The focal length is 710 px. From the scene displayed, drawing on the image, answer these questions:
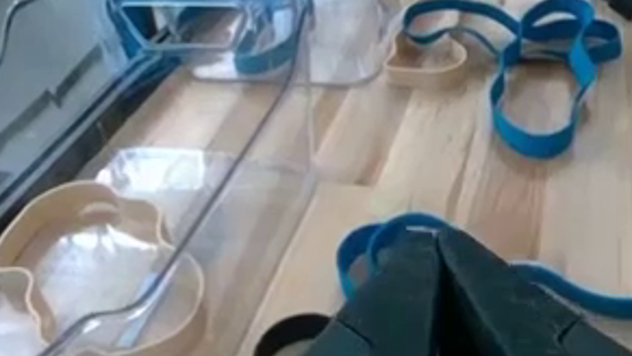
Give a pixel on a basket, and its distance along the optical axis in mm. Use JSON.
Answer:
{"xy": [111, 268], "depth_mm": 362}

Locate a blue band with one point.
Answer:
(548,72)

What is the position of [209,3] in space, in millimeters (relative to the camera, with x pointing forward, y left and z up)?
(381, 57, 94)

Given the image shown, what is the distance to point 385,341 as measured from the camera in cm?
7.0

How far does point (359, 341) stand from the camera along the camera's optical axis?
7.0 centimetres

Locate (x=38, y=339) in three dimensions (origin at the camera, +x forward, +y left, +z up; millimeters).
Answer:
(328, 123, -72)

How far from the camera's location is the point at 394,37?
49.7cm

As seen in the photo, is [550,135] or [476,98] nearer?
[550,135]

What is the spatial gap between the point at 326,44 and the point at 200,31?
10.7cm

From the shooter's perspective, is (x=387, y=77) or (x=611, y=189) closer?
(x=611, y=189)

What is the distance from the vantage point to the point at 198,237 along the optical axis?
0.374m

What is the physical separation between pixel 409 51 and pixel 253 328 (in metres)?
0.251

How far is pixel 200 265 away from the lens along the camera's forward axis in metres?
0.356

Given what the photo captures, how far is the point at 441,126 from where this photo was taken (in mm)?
422

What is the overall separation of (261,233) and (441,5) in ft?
0.791

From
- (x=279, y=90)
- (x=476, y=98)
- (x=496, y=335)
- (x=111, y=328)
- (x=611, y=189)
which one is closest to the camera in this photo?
(x=496, y=335)

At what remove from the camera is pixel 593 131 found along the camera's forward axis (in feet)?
1.297

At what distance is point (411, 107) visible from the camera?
0.445m

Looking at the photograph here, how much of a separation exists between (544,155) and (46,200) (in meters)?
0.272
